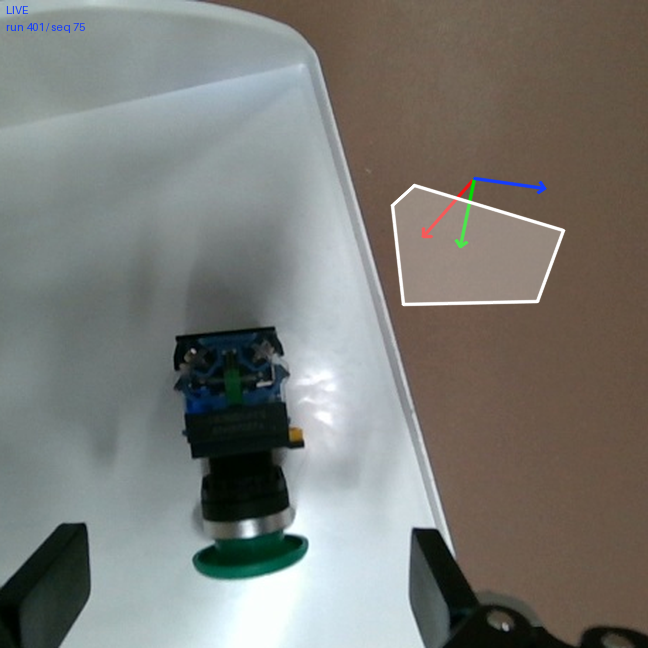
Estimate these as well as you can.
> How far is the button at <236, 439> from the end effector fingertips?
3.5 centimeters
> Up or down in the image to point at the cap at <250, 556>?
down
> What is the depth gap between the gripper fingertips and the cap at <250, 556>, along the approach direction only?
2.0 centimeters
